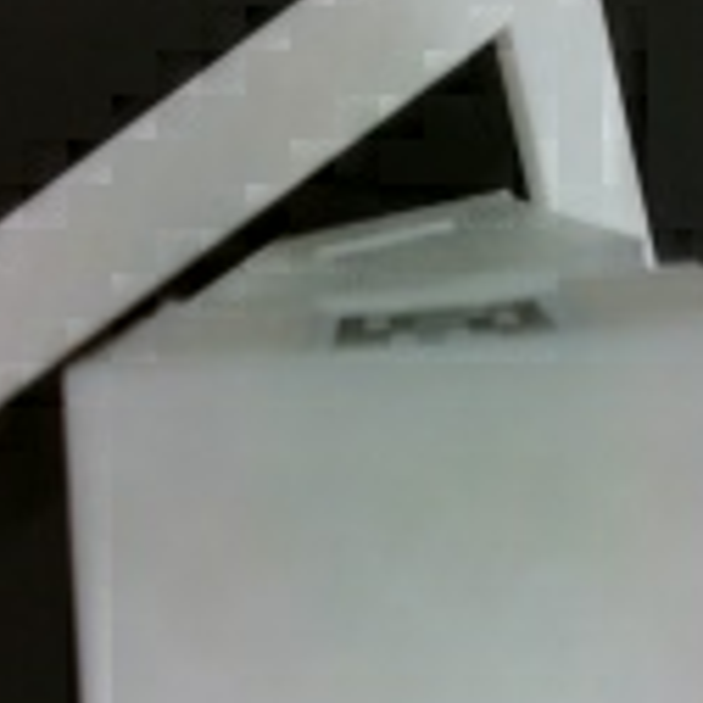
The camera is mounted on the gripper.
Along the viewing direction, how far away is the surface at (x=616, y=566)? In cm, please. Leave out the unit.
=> 6.0
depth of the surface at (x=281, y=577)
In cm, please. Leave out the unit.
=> 6.2
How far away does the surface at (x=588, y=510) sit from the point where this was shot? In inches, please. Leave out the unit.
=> 2.4
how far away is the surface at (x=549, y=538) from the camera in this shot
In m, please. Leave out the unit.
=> 0.061
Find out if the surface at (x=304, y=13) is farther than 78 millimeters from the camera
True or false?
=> true
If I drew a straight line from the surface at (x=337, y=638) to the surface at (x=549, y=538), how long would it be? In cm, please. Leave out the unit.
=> 1.6
